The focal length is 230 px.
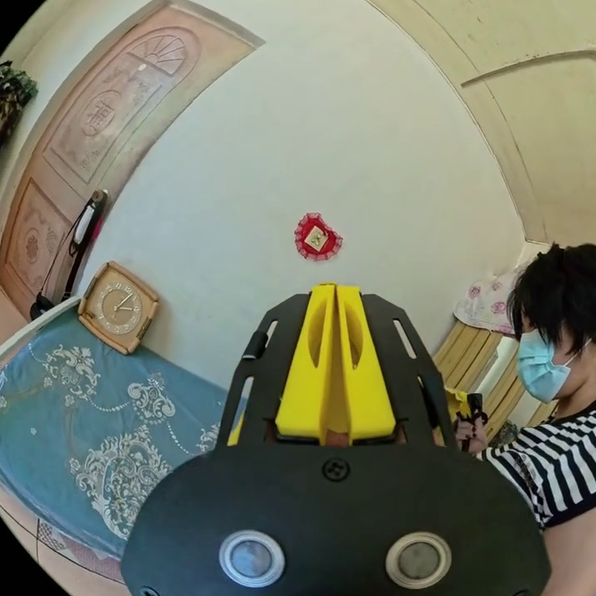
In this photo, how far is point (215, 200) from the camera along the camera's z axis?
3.689ft

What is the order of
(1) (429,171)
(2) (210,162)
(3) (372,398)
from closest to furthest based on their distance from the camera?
(3) (372,398), (2) (210,162), (1) (429,171)

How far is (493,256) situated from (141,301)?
2.90m

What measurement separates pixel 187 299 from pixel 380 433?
133.3cm

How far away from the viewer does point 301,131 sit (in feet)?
3.65

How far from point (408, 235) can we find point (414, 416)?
1.64 meters

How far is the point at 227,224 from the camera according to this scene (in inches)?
46.24

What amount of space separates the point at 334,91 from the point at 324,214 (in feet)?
2.64

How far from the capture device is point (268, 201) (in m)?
1.19

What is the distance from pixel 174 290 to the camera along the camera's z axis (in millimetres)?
1196

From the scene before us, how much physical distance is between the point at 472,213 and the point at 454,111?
93.0cm

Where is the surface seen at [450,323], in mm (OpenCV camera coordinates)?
(1386, 239, 1823)

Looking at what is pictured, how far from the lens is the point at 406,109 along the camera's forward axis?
118.7 cm

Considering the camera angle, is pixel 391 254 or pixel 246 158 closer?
pixel 246 158

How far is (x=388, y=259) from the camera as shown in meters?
1.47

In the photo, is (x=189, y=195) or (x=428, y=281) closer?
(x=189, y=195)

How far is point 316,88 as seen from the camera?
1.05 metres

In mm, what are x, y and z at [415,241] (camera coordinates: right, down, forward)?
(822, -408, 1483)

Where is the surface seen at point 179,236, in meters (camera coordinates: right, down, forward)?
(-0.628, -0.313, 1.126)

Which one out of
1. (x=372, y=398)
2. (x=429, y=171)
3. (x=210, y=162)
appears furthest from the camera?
(x=429, y=171)

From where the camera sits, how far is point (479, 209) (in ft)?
5.15

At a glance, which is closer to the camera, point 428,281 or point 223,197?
point 223,197

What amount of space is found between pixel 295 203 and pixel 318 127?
0.48 m
